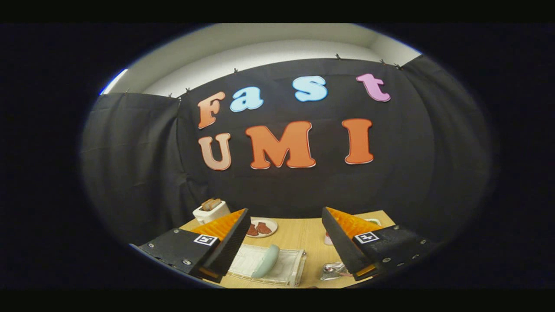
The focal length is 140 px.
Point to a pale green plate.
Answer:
(266, 261)

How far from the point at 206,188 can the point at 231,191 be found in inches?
10.10

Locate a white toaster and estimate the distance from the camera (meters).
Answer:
(212, 214), 0.587 meters

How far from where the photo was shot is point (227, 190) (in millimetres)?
833

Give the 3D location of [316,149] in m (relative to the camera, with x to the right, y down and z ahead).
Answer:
(0.169, -0.066, 0.663)

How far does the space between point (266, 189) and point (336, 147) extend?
439mm

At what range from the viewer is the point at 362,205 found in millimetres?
628

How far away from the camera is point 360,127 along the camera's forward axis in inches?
23.60

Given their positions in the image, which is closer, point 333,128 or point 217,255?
point 217,255

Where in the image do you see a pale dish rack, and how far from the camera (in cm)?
[291, 265], 36.6 cm

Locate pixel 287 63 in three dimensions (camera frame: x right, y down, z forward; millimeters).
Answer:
(37, -656, 633)

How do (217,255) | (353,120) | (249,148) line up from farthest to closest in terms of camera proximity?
(249,148), (353,120), (217,255)

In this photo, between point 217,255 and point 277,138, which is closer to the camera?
point 217,255

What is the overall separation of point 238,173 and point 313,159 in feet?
1.41

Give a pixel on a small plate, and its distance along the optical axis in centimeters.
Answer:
[273,227], 66.1 centimeters

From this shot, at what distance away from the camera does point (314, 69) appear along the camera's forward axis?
0.61m

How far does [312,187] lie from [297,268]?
44.2 cm

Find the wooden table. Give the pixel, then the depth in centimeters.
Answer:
[303, 238], 57.4 centimeters

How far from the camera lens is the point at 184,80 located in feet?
3.10

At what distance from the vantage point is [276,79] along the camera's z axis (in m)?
0.66

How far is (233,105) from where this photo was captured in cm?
75.0

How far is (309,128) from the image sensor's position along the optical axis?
0.66 m
